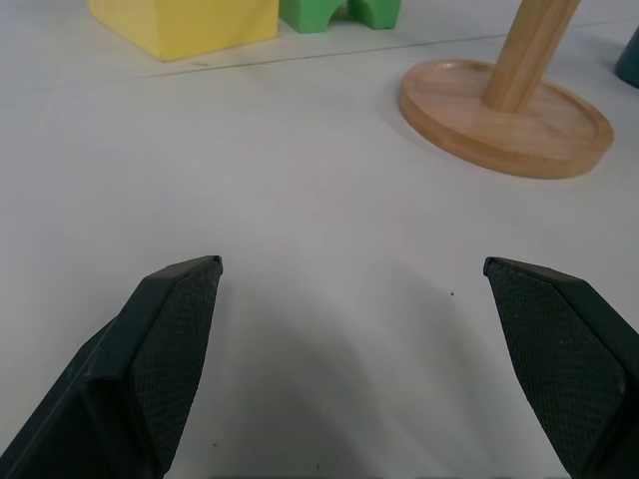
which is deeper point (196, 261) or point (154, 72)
Point (154, 72).

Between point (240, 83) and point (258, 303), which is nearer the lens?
Point (258, 303).

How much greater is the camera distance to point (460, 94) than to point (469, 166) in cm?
3.7 cm.

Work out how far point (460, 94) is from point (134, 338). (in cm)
24.1 cm.

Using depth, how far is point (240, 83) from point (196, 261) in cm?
18.3 cm.

